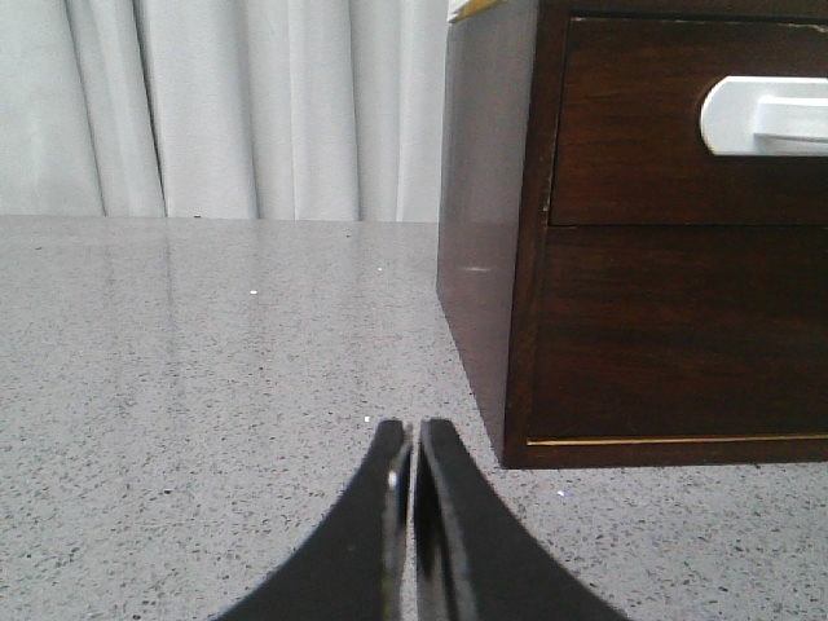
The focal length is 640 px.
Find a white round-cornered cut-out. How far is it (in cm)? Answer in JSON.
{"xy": [766, 115], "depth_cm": 24.7}
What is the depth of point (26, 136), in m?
0.724
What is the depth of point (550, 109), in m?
0.249
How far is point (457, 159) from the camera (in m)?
0.435
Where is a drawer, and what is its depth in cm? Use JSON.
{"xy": [641, 123], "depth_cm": 25.4}
